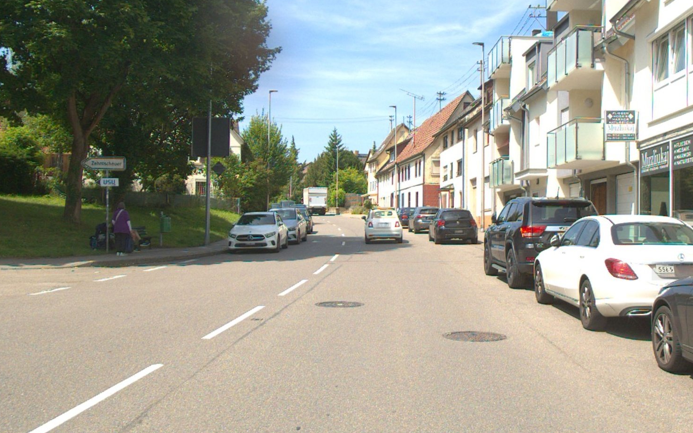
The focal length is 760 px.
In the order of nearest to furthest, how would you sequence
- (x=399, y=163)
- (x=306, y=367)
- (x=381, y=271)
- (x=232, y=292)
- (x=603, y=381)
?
(x=603, y=381)
(x=306, y=367)
(x=232, y=292)
(x=381, y=271)
(x=399, y=163)

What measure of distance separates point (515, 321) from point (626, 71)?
48.4 ft

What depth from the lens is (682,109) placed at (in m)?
17.1

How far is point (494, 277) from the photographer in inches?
697

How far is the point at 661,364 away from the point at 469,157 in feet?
138

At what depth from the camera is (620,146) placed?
2348cm

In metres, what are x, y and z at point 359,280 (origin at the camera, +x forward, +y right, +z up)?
(17.08, 0.29, -1.36)

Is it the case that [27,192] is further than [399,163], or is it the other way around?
[399,163]

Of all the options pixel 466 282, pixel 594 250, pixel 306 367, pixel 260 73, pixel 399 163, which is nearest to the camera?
pixel 306 367

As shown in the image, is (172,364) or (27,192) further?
(27,192)

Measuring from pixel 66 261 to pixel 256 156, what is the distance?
1493 inches

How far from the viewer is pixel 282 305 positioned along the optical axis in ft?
40.6

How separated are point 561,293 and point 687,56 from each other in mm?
8495

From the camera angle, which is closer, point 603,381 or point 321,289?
point 603,381

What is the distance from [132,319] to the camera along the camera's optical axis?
35.6ft

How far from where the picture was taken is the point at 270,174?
5839cm

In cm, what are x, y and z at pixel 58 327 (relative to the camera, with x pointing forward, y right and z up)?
(1014, -374, -137)

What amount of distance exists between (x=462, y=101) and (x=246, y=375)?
5641 cm

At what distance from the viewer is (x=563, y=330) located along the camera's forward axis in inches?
387

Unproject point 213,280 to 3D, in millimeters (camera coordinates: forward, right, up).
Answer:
(17092, -2946, -1348)

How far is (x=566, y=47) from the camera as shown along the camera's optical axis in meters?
24.9

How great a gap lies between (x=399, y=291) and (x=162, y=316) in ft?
16.7

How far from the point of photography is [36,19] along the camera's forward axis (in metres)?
21.5
